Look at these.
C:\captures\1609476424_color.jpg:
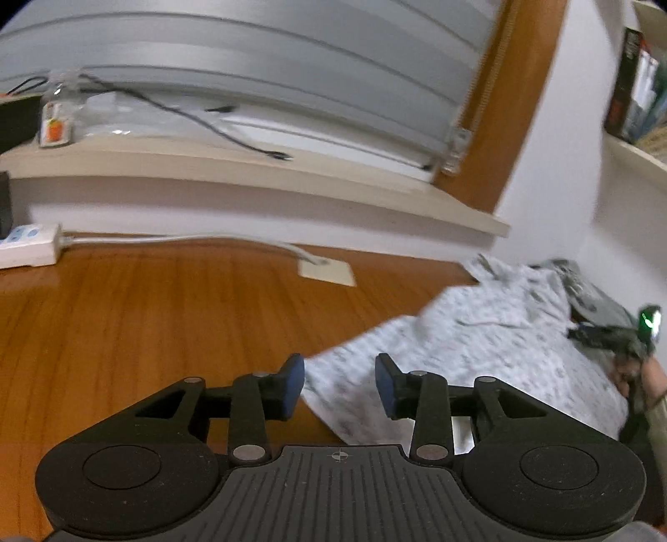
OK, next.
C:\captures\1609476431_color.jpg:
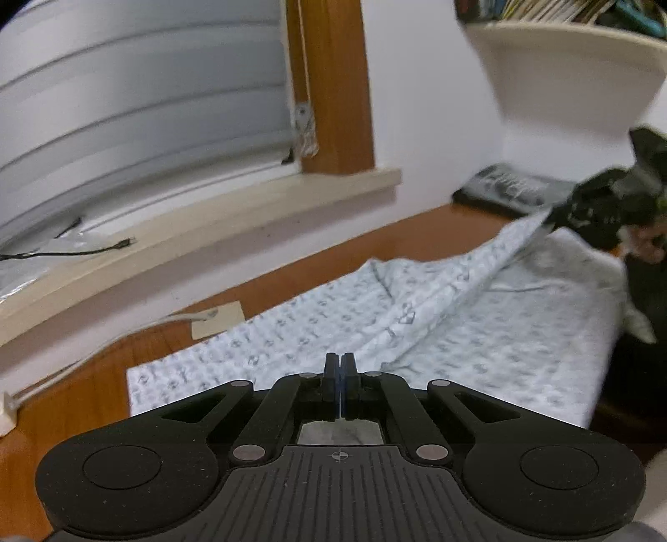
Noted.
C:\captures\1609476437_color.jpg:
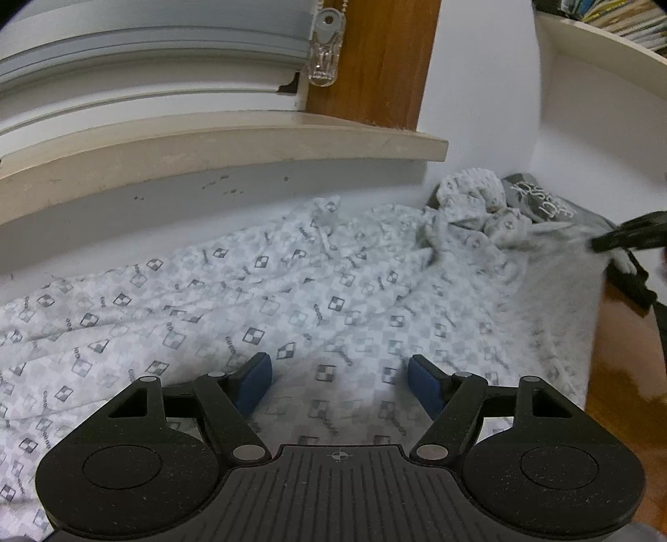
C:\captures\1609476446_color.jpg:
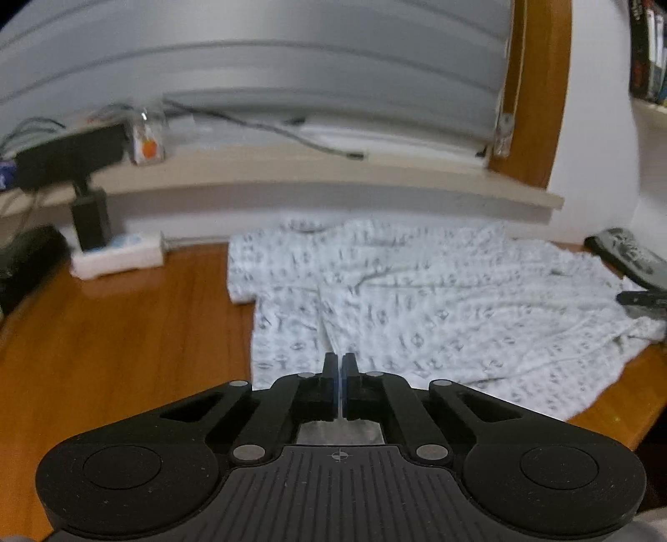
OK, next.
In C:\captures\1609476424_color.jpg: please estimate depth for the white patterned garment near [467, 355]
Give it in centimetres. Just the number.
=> 31.0
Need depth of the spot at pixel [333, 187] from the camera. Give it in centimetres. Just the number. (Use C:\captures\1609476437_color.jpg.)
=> 31.1
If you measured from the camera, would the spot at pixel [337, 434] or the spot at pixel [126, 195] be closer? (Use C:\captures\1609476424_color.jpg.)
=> spot at pixel [337, 434]
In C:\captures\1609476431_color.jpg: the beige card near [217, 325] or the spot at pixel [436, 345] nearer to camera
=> spot at pixel [436, 345]
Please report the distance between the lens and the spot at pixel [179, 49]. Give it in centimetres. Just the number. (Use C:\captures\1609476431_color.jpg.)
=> 29.4
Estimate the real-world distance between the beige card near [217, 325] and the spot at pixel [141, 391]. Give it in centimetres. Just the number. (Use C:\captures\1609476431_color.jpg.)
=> 11.0
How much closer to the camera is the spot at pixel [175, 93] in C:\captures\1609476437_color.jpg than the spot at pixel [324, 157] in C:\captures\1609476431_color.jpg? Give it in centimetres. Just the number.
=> 23.5
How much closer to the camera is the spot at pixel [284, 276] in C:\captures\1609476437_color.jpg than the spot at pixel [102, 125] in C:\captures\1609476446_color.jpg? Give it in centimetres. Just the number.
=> 5.6
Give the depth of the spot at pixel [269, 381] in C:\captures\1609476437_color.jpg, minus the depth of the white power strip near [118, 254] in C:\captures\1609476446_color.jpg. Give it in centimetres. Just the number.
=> -15.7
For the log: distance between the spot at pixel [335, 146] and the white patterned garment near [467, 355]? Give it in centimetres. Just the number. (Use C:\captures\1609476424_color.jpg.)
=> 35.3
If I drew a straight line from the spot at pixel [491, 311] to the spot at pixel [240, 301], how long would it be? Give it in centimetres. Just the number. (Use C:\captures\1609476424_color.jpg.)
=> 29.5
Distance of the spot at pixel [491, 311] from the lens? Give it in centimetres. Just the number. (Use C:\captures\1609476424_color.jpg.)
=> 36.4
